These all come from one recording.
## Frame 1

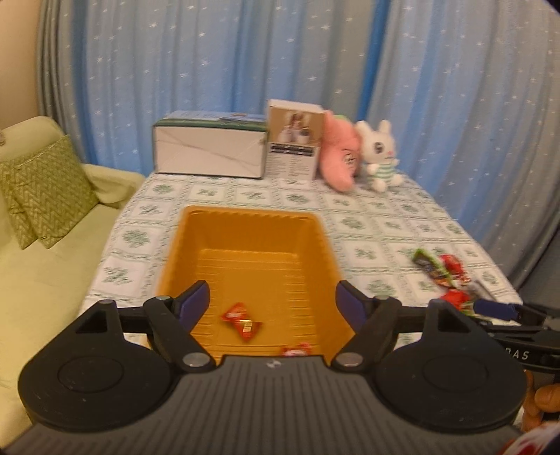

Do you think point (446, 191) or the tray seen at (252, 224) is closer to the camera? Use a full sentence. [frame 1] From the camera's viewpoint, the closer of point (446, 191) and the tray seen at (252, 224) is the tray seen at (252, 224).
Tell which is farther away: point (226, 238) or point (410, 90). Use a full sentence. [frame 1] Of the two, point (226, 238) and point (410, 90), the farther is point (410, 90).
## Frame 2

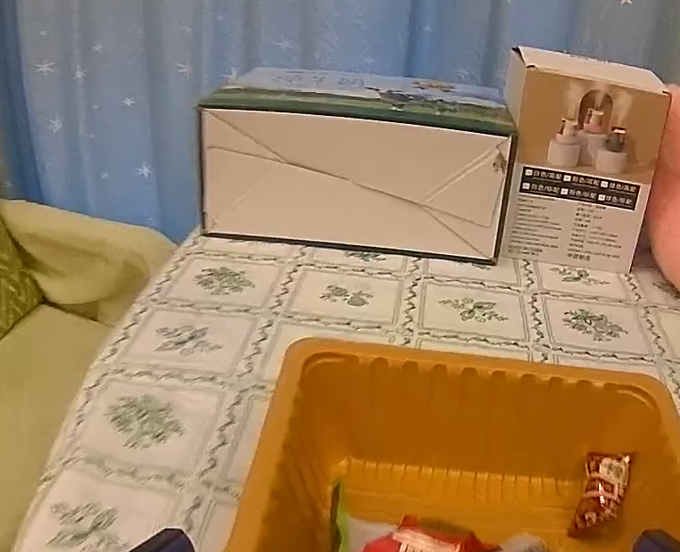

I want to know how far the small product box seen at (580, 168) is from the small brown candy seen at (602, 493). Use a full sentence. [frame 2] The vector from the small product box seen at (580, 168) to the small brown candy seen at (602, 493) has a length of 33.0 cm.
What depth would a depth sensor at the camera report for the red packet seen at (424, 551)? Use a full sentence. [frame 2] The red packet seen at (424, 551) lies at roughly 26.8 cm from the camera.
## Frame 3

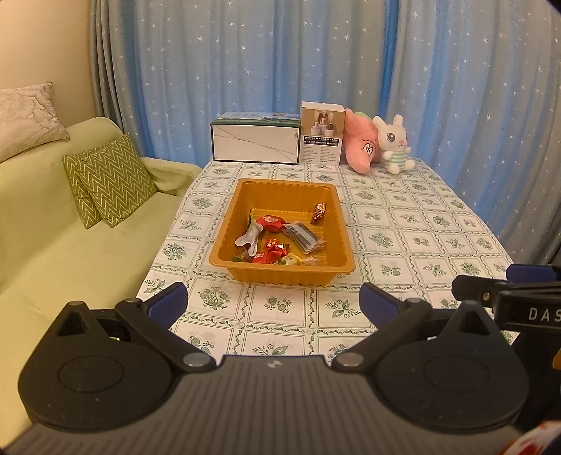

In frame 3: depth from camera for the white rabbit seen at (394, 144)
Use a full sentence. From the lens, the white rabbit seen at (394, 144) is about 72.8 cm away.
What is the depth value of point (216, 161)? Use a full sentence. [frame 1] The depth of point (216, 161) is 60.2 cm.
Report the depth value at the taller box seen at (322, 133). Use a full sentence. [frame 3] The distance from the camera to the taller box seen at (322, 133) is 76.0 cm.
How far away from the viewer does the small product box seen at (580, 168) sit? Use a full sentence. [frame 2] From the lens, the small product box seen at (580, 168) is about 55.9 cm away.
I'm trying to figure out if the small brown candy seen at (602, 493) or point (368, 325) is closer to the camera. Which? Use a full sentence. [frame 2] Looking at the small brown candy seen at (602, 493) and point (368, 325), what sits nearer the lens is the small brown candy seen at (602, 493).
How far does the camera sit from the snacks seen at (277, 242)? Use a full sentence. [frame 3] The camera sees the snacks seen at (277, 242) at a depth of 47.5 cm.
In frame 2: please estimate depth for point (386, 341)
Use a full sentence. The camera is separated from point (386, 341) by 47.3 cm.
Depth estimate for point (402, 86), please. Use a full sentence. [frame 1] The camera is separated from point (402, 86) by 69.3 cm.
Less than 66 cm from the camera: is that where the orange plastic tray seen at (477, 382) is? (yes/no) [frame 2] yes
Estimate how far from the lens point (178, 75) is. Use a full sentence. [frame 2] Looking through the camera, point (178, 75) is about 103.0 cm away.
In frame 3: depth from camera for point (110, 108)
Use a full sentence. From the lens, point (110, 108) is about 126.4 cm away.
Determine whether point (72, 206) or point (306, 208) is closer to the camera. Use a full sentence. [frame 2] Comparing point (72, 206) with point (306, 208), the nearer to the camera is point (306, 208).
